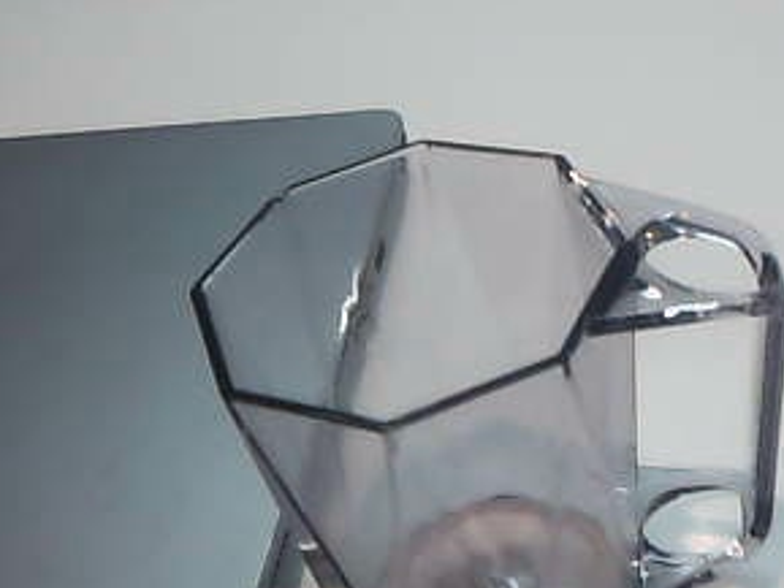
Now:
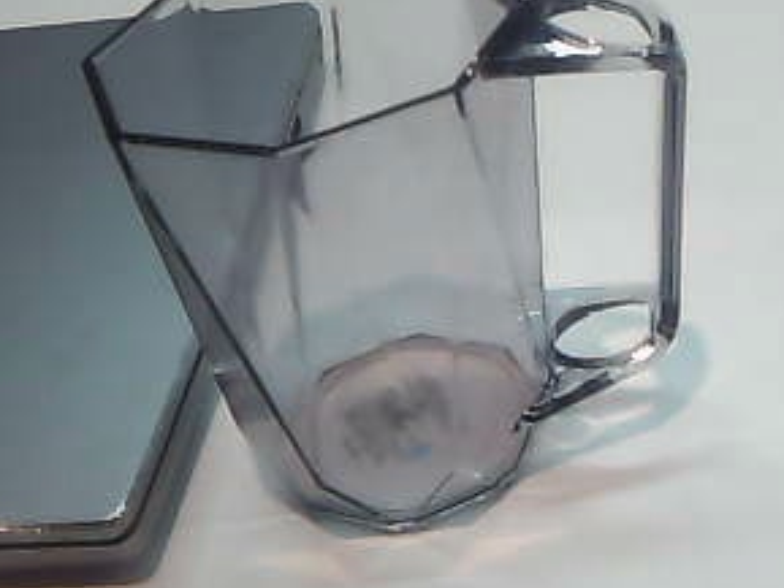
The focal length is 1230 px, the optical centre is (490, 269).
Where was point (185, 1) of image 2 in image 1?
[286, 207]
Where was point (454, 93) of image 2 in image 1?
[561, 361]
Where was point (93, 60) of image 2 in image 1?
[202, 286]
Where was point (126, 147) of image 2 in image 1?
[238, 406]
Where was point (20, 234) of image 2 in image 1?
[114, 372]
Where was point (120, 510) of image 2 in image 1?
out of view
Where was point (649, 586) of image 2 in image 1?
out of view
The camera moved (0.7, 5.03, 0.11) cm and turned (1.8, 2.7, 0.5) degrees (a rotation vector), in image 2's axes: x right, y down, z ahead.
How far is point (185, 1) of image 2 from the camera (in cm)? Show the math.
Same point in image 1: (286, 207)
Lens distortion: small
Without the rotation = (286, 207) rotated by (-1.8, -2.7, -0.5) degrees = (226, 247)
Parallax in y = 247 - 1 = 246 px
Pixels from centre = 247 - 269 = -22 px
Depth = (focal length * move down - pixels from centre * move ahead) / parallax = (1230 * 5.03 - (-22) * 0.11) / 246 = (6186.9 - (-2.42)) / 246 = 6189.32 / 246 = 25.2 cm
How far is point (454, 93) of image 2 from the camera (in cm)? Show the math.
Same point in image 1: (561, 361)
Lens distortion: small
Without the rotation = (561, 361) rotated by (-1.8, -2.7, -0.5) degrees = (504, 399)
Parallax in y = 399 - 93 = 306 px
Pixels from centre = 399 - 269 = 130 px
Depth = (focal length * move down - pixels from centre * move ahead) / parallax = (1230 * 5.03 - 130 * 0.11) / 306 = (6186.9 - 14.3) / 306 = 6172.6 / 306 = 20.2 cm
